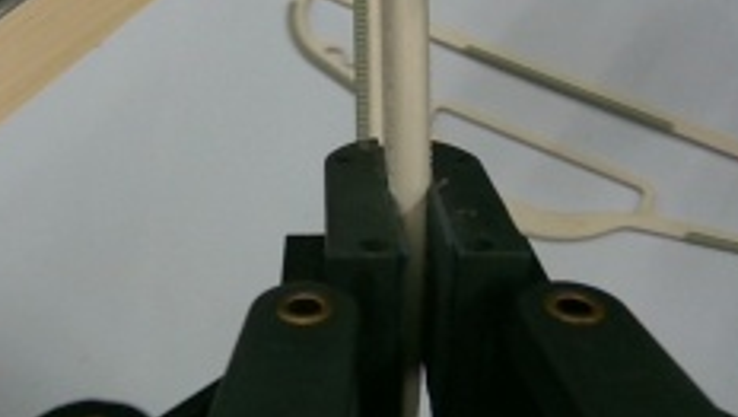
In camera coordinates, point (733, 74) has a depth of 49.6 cm.
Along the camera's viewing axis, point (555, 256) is 42.5 cm out.
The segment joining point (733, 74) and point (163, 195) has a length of 40.4 cm.
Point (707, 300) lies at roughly 41.8 cm from the camera.
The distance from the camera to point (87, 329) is 38.7 cm.
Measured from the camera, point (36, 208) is 41.8 cm away.
